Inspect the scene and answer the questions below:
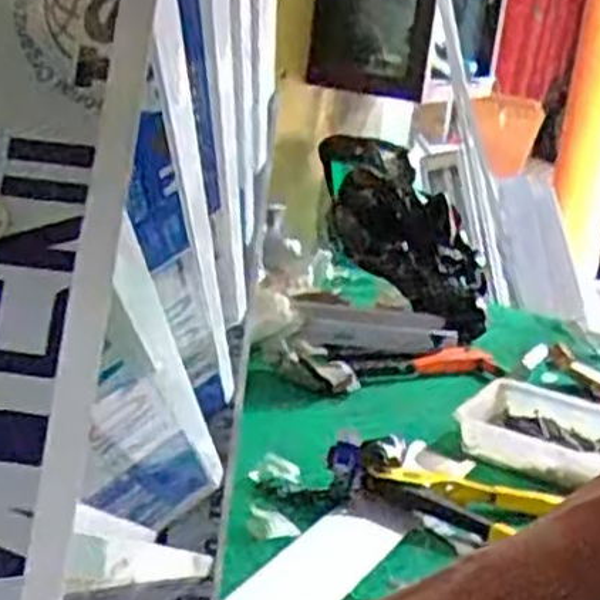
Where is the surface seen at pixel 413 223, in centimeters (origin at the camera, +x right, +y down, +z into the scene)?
(18.4, -12.3, 163.2)

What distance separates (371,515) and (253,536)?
0.14 meters

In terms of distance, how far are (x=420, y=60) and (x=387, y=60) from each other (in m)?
0.27

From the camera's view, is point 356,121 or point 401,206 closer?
point 401,206

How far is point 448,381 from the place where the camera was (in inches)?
56.85

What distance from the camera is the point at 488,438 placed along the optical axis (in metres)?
1.21

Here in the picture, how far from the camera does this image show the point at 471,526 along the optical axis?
3.272 feet

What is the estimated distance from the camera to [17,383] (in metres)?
0.14

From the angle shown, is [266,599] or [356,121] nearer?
[266,599]

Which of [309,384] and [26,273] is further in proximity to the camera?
[309,384]

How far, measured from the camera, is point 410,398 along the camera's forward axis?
136.4 centimetres

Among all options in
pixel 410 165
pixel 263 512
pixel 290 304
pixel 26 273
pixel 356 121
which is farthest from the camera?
pixel 356 121

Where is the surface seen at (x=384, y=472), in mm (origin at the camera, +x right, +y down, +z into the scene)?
(90, 184, 1053)

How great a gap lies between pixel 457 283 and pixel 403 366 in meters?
0.24

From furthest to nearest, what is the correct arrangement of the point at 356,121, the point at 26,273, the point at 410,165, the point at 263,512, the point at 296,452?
1. the point at 356,121
2. the point at 410,165
3. the point at 296,452
4. the point at 263,512
5. the point at 26,273

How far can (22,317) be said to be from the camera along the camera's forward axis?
0.15m

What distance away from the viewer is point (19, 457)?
0.465 ft

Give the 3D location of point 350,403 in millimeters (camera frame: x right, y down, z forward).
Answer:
(67, 137, 1316)

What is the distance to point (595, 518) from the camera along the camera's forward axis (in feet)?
1.10

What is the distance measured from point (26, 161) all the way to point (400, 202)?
4.973ft

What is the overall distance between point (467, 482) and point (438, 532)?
0.395 ft

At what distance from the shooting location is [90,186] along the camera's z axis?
0.15m

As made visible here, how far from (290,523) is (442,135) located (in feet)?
5.14
